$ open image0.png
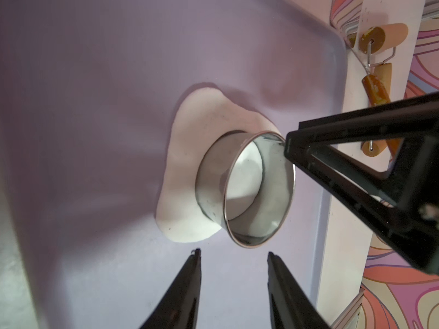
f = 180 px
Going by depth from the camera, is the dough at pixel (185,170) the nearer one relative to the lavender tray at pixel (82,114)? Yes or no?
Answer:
No
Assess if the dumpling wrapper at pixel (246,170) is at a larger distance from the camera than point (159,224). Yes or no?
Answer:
Yes
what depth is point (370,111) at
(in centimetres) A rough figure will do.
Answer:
Approx. 9 cm
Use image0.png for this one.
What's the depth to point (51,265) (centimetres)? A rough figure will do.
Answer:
Approx. 9 cm
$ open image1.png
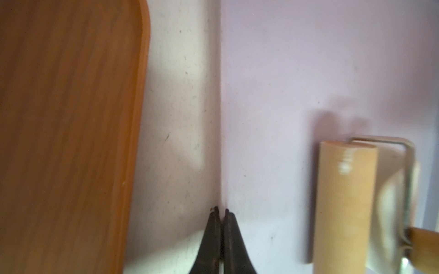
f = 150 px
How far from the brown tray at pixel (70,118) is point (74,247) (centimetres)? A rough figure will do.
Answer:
Approx. 6 cm
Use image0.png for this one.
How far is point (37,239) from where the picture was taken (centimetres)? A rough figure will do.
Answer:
Approx. 9 cm
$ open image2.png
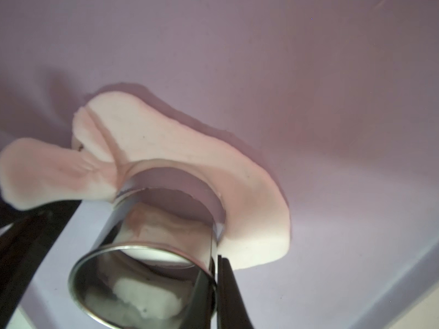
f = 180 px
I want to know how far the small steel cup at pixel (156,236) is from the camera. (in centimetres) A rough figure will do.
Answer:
Approx. 8 cm
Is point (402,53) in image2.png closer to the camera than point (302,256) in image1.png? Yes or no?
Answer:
Yes
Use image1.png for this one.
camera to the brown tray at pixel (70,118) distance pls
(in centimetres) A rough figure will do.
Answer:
Approx. 7 cm
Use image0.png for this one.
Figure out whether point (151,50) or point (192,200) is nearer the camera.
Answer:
Point (151,50)
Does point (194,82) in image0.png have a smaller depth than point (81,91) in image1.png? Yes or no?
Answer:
No
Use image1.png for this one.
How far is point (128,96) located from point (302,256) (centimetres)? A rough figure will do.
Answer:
Approx. 17 cm
